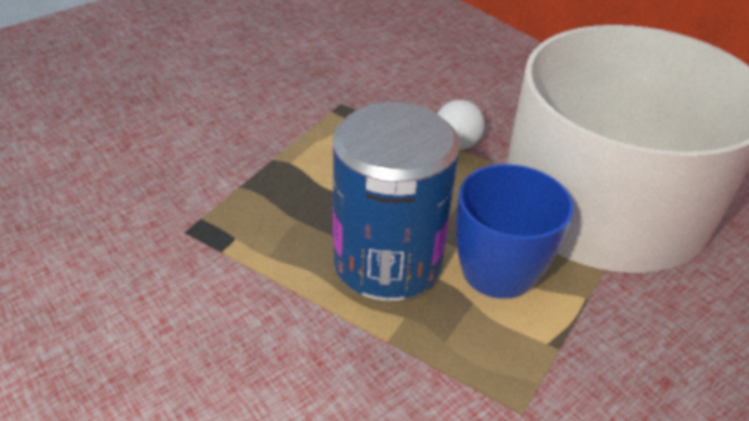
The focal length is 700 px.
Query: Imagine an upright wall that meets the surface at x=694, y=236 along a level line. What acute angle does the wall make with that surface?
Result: approx. 2 deg
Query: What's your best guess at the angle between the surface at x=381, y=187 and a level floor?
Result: approx. 90 deg
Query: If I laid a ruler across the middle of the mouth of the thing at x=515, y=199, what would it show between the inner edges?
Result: approx. 66 mm
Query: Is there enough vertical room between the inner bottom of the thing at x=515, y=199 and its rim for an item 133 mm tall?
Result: no
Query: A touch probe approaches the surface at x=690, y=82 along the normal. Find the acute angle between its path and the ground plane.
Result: approx. 0 deg
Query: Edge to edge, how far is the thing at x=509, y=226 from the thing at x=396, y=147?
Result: approx. 4 mm
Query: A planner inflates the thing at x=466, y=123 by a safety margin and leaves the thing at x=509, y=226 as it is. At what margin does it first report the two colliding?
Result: approx. 91 mm
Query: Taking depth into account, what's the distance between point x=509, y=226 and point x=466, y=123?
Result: approx. 103 mm
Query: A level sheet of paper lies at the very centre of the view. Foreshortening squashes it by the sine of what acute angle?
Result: approx. 42 deg
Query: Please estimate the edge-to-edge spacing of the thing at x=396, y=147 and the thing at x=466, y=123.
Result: approx. 93 mm
